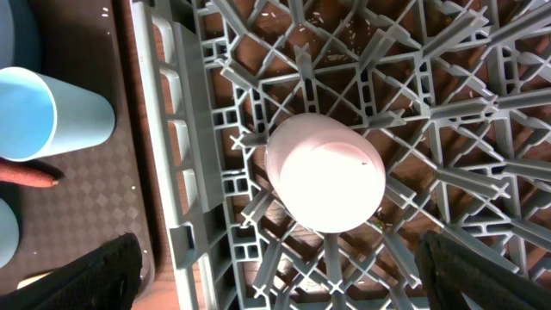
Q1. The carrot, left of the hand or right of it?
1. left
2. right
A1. 1. left

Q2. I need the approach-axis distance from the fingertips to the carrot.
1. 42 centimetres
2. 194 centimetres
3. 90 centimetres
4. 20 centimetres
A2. 4. 20 centimetres

